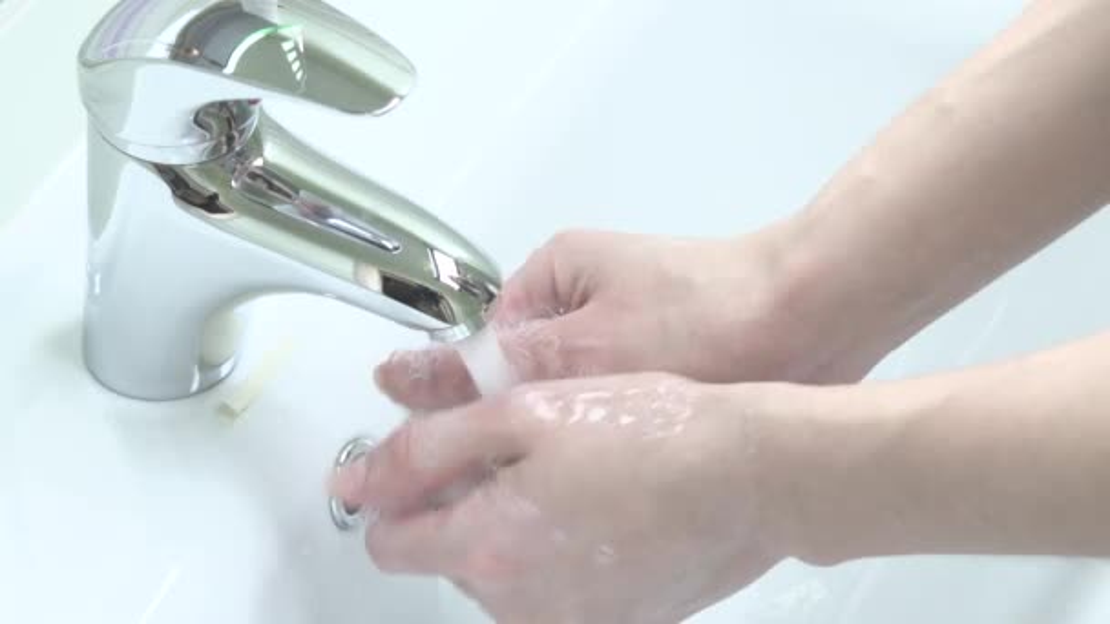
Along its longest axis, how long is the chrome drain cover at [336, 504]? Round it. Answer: 3 cm or so.
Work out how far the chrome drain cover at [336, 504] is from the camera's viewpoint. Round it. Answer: About 63 cm.
